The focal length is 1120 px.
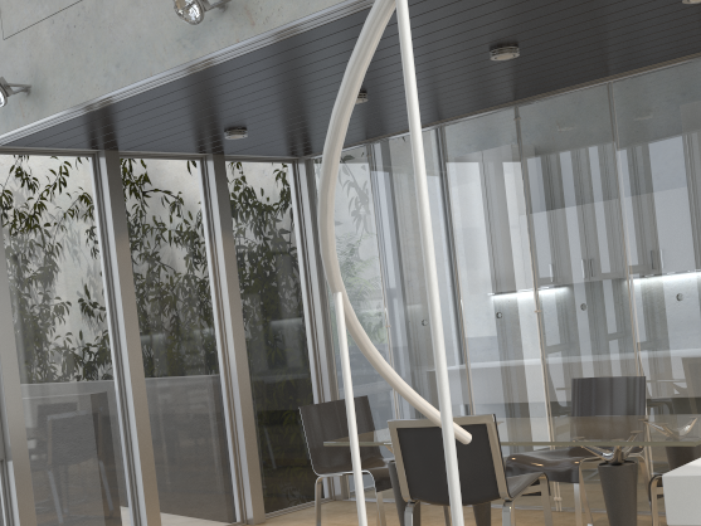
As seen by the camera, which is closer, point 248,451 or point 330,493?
point 248,451

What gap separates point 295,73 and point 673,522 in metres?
4.77

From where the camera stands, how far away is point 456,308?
7.83m

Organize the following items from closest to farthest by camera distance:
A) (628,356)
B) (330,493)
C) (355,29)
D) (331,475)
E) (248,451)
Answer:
(355,29) → (331,475) → (628,356) → (248,451) → (330,493)

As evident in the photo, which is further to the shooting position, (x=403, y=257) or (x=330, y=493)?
(x=330, y=493)

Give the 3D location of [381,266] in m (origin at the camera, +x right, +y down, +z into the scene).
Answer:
(0.23, 0.03, 8.22)

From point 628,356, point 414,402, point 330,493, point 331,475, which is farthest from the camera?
point 330,493

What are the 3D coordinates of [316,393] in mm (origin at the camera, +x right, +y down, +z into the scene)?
(-268, 1025, 8725)

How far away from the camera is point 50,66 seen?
6165 millimetres

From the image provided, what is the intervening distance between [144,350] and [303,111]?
80.1 inches

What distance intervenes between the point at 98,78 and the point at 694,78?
11.0 ft

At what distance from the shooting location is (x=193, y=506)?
7745 millimetres

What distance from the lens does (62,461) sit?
23.2 feet

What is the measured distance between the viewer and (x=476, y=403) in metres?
7.73

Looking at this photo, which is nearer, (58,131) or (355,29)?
(355,29)

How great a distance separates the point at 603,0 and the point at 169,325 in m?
3.97

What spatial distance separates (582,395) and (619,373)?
0.60 metres

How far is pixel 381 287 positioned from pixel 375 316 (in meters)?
0.23

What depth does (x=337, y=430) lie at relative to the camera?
678 centimetres

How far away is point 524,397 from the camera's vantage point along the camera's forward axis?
7404mm

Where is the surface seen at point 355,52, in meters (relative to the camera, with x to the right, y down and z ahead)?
(0.01, -0.31, 1.66)

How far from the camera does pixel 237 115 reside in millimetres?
6745

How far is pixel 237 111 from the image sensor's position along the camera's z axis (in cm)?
663
